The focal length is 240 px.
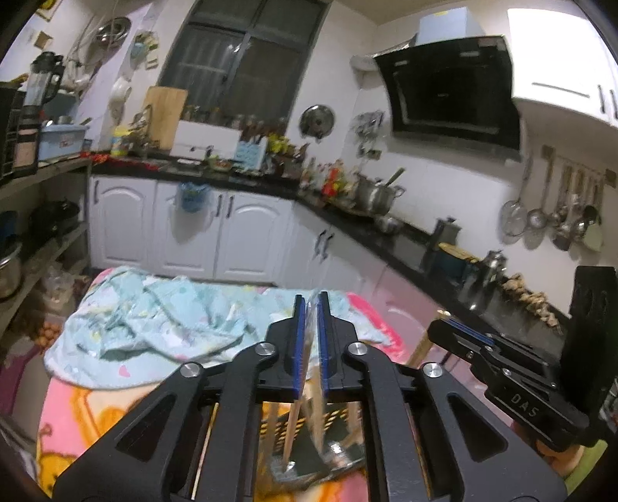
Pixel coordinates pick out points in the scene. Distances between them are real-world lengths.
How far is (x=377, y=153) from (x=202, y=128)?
1.32 m

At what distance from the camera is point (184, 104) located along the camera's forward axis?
1417 millimetres

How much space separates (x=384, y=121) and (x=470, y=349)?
6.070ft

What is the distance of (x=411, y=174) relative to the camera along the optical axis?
135.5 centimetres

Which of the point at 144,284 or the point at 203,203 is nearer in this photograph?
the point at 144,284

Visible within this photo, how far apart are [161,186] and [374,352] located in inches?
52.59

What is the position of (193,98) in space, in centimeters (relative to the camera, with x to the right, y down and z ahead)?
(-91.0, -119.7, 144.6)

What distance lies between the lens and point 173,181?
3.574ft

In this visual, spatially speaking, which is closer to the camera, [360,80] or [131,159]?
[131,159]

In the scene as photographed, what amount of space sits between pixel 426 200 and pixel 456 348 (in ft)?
4.29

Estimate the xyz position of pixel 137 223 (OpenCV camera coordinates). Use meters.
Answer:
(-0.957, -0.148, 1.081)

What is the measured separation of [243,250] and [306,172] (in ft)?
2.69

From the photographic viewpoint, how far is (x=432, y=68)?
2.743 ft

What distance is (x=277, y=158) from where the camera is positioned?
1738 millimetres

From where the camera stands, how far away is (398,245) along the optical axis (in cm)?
88.0

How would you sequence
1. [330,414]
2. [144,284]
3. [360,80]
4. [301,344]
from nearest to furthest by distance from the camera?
[301,344], [330,414], [144,284], [360,80]

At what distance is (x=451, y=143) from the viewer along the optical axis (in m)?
1.09

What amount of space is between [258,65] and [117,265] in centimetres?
182.7

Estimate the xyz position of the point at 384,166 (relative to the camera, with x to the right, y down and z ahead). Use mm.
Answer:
(536, -597, 1567)

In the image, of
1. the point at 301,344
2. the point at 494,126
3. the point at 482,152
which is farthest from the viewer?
the point at 482,152

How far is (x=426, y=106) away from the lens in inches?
40.99

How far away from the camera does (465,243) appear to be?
1.02 metres

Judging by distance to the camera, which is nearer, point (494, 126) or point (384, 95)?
point (494, 126)
